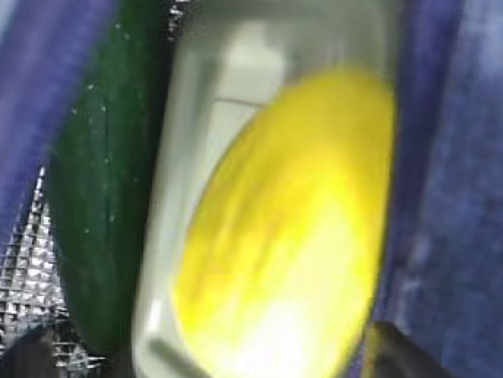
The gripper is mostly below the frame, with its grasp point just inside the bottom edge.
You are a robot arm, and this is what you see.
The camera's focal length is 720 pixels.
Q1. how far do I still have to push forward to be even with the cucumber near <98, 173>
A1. 0.093 meters.

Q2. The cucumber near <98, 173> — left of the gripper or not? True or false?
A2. True.

